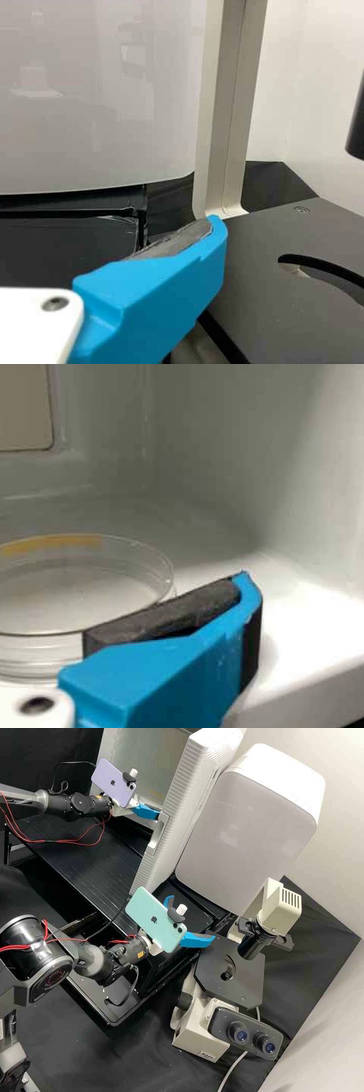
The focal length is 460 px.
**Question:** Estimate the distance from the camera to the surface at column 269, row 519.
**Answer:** 25.4 cm.

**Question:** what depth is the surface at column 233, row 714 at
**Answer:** 15.4 cm.

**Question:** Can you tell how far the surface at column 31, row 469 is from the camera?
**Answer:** 35.2 cm.

